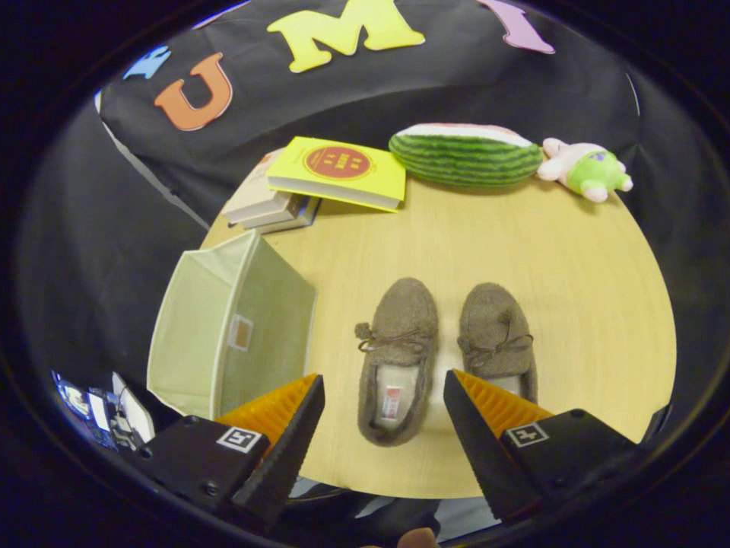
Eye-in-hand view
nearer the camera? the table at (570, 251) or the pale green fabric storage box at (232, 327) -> The pale green fabric storage box.
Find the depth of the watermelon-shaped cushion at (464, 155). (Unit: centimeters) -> Roughly 35 cm.
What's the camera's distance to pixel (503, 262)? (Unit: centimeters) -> Roughly 34 cm.
